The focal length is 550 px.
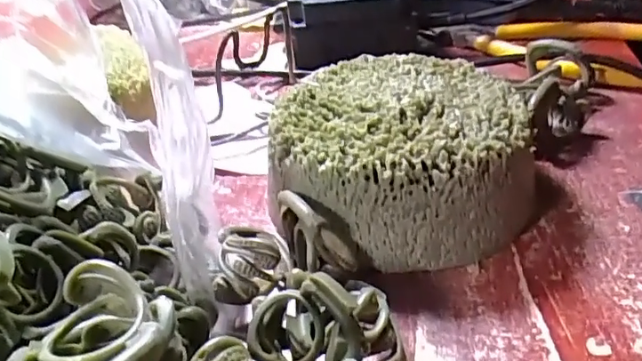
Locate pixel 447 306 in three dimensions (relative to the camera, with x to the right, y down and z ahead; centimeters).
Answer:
(4.3, 4.3, 18.6)

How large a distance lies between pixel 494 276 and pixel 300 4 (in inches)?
8.27

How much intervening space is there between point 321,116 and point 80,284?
0.115 meters

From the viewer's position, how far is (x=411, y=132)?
198 mm

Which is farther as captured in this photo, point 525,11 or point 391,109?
point 525,11

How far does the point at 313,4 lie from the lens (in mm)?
325

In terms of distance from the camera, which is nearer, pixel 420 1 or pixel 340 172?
pixel 340 172

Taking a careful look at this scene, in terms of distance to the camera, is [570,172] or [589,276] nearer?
[589,276]

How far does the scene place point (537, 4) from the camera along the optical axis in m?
0.349

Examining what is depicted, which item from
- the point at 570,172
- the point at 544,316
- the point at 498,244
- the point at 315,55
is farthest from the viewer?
the point at 315,55

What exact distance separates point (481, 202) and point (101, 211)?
5.47 inches

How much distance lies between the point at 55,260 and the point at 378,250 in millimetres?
105

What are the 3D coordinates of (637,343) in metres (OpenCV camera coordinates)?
(0.095, 0.049, 0.165)

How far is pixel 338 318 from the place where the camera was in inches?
6.11

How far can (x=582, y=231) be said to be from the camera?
209 millimetres

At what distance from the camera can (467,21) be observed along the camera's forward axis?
351mm

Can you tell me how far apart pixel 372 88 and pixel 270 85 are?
0.130 metres

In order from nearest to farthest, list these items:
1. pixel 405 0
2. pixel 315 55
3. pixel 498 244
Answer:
pixel 498 244, pixel 405 0, pixel 315 55

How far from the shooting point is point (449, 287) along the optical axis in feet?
0.630

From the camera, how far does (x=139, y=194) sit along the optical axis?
21.0 centimetres

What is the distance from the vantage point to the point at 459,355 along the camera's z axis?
168 millimetres

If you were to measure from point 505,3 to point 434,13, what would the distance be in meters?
0.047

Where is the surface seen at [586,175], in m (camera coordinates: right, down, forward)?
(0.115, -0.002, 0.238)
